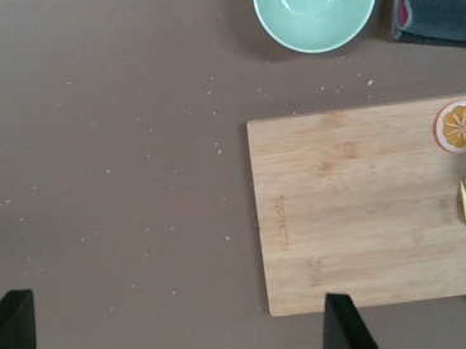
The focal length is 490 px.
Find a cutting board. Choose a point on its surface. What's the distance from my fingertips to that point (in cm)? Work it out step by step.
Where the fingertips would meet: pixel (183, 305), depth ≈ 16.4 cm
Cutting board: pixel (358, 203), depth ≈ 55.9 cm
Ahead = object depth − fingertip depth = 55.9 − 16.4 = 39.5 cm
Right of the fingertips ≈ 17.3 cm
Down from the fingertips ≈ 2.8 cm
Total distance = √(ahead² + right² + down²) = √(39.5² + 17.3² + 2.8²) = 43.2 cm
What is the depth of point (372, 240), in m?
0.57
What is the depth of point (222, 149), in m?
0.56
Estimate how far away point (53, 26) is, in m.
0.55
